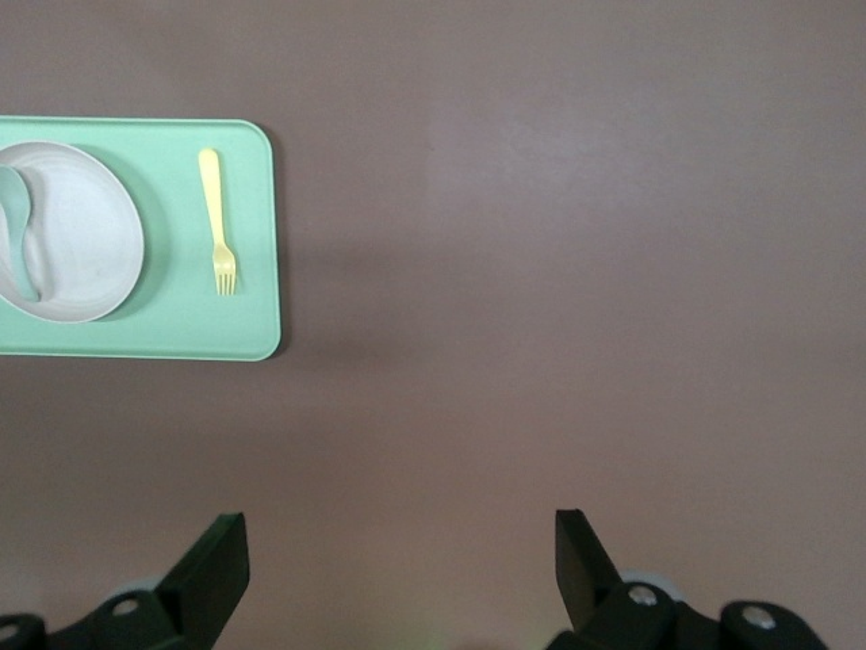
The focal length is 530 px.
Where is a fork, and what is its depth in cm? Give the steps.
Pixel: (217, 221)
Edges: (208, 147), (228, 293)
Apparent size = √((228 − 208)² + (293 − 147)²) = 147 px
Physical size ≈ 16.0 cm
Distance = focal length × physical size / apparent size = 530 × 16.0 / 147 = 57.7 cm
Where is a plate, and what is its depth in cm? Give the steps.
Pixel: (85, 233)
Edges: (72, 146), (72, 321)
Apparent size = 321 − 146 = 175 px
Physical size ≈ 19.5 cm
Distance = focal length × physical size / apparent size = 530 × 19.5 / 175 = 59.1 cm
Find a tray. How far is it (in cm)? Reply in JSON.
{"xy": [252, 318], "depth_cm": 60.3}
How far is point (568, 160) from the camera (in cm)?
55.3
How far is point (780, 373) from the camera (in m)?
0.60
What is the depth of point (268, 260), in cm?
58.7
